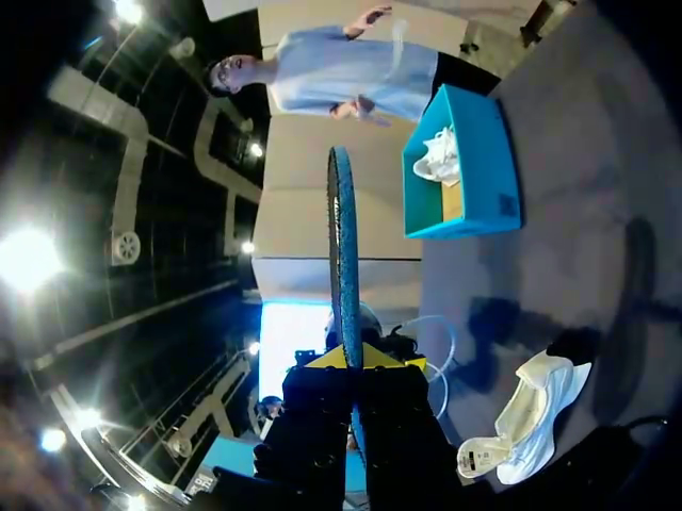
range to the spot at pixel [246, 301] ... 441.1 cm
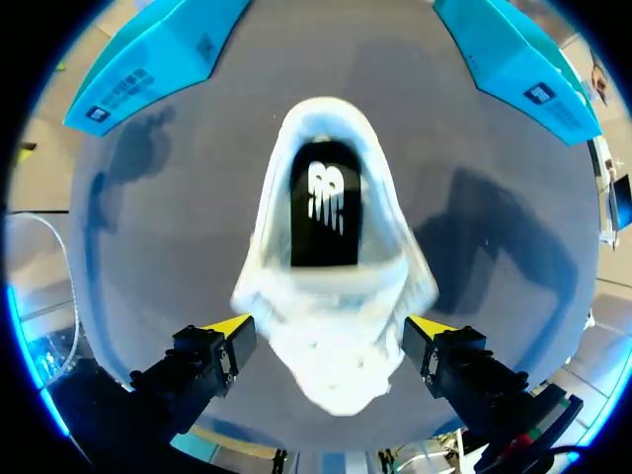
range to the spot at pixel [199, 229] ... 21.1 cm
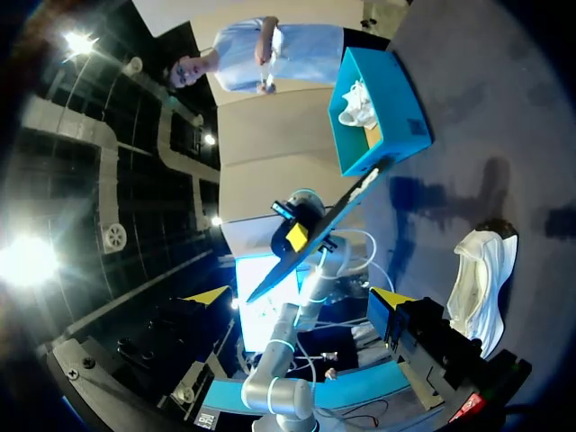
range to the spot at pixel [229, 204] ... 187.9 cm
